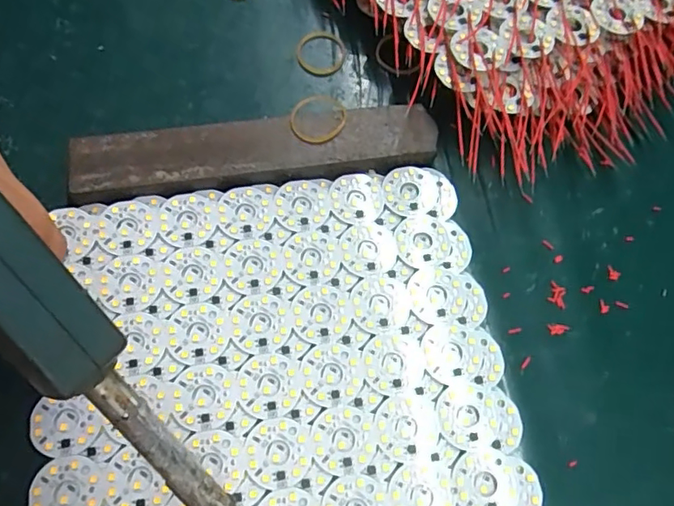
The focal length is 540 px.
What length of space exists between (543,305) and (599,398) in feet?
0.176

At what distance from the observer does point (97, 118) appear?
0.314 meters

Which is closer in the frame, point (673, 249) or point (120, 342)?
point (120, 342)

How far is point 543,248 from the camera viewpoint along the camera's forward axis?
0.996 ft

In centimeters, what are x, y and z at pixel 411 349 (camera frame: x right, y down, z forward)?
(3.8, 4.9, 27.4)

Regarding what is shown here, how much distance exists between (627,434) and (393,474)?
120 millimetres

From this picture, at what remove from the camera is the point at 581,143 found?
0.317 meters

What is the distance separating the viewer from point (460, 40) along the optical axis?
0.298m

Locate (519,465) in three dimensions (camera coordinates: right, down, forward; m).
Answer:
(0.087, 0.101, 0.257)

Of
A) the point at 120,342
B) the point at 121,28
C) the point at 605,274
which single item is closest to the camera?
the point at 120,342

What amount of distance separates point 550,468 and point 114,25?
13.92 inches

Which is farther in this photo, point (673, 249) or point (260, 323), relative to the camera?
point (673, 249)

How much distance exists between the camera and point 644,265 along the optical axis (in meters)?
0.304

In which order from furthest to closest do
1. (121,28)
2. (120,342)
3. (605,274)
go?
(121,28), (605,274), (120,342)

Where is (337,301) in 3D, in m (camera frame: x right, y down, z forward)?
(0.000, 0.025, 0.279)

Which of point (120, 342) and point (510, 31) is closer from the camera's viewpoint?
point (120, 342)

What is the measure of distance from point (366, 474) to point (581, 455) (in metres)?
0.107

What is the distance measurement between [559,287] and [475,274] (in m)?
0.046

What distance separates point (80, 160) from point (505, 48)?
0.240 meters

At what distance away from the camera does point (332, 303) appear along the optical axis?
0.279m

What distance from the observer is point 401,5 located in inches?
12.60

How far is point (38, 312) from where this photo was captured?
16.2 centimetres

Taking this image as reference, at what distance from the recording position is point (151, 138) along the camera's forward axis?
0.292 m
